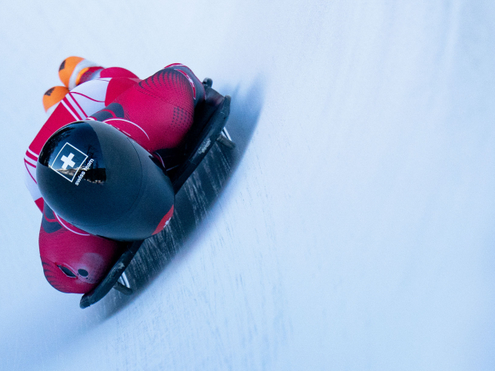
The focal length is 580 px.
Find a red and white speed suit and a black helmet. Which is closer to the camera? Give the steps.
Red and white speed suit: pixel (129, 115), depth: about 125.4 cm
Black helmet: pixel (103, 181), depth: about 99.3 cm
Comparison: 99.3 < 125.4
Closer: black helmet
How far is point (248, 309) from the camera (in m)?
1.080
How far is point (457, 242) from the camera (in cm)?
87.9
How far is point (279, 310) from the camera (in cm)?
101.8
